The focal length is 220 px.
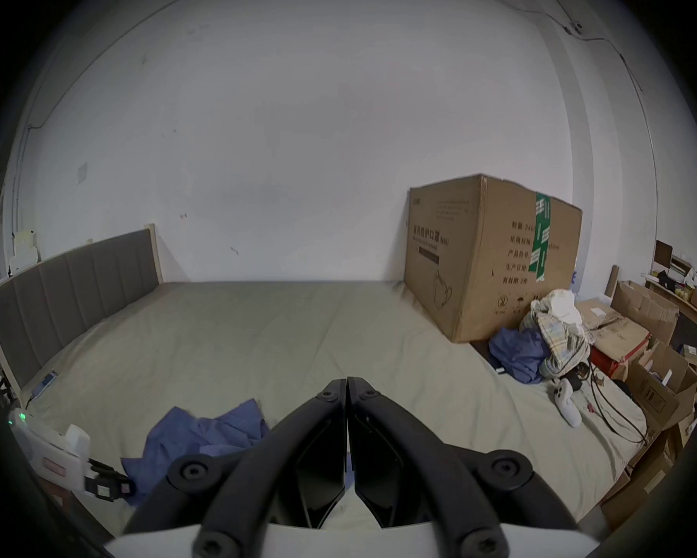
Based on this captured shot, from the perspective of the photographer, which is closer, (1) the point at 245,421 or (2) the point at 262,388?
(1) the point at 245,421

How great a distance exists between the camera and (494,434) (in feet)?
0.944

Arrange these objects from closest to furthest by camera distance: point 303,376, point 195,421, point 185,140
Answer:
point 195,421 → point 303,376 → point 185,140

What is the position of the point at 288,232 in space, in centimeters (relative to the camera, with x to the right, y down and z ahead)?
(-30.6, -23.8, 108.2)

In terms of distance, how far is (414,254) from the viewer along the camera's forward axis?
1005 millimetres

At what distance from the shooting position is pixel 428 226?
823mm

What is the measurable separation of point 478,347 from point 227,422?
0.675 metres

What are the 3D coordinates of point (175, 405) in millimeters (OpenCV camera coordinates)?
(-375, 269, 324)

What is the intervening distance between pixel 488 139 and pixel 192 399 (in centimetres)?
169.0

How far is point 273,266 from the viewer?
113.1 cm

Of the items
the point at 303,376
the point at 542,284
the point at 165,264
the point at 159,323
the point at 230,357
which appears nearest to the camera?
the point at 303,376

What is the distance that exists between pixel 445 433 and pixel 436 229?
660mm

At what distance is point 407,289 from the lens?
1039 millimetres

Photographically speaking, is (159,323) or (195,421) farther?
(159,323)

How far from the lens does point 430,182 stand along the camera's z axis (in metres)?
1.034

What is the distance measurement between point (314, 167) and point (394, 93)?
59.9 cm

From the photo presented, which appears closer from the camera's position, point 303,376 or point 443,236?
point 303,376

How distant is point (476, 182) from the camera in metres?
0.478

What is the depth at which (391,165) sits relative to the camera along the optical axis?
3.291 ft

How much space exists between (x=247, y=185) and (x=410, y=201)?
33.07 inches

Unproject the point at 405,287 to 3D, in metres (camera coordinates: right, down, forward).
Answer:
(0.281, 0.043, 1.063)

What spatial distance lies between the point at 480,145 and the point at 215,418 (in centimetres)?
158.6

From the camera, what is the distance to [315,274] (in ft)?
3.799
